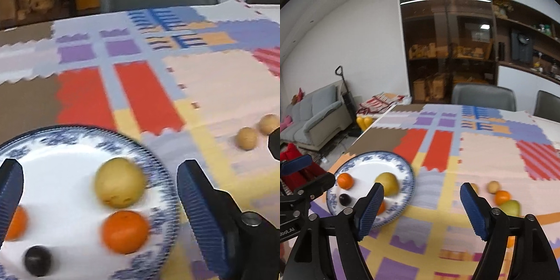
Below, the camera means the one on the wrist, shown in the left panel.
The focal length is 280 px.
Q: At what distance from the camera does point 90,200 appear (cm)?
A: 27.1
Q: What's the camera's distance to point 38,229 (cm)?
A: 24.3
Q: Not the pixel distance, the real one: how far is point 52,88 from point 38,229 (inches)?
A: 9.4
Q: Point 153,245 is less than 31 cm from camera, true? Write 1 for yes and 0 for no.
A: 1
